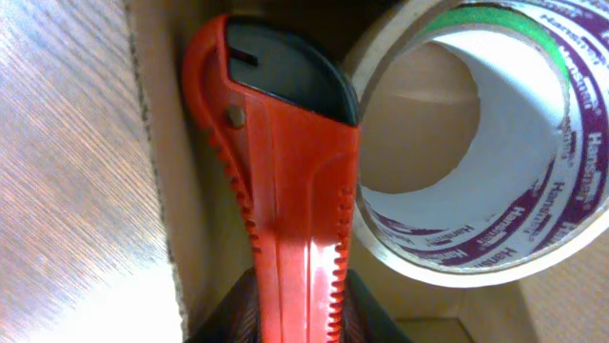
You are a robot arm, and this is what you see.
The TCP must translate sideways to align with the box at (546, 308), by 16.0 centimeters to the right.
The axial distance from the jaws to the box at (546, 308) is 7.4 centimeters.
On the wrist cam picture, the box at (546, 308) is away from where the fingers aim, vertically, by 9.4 centimeters down.
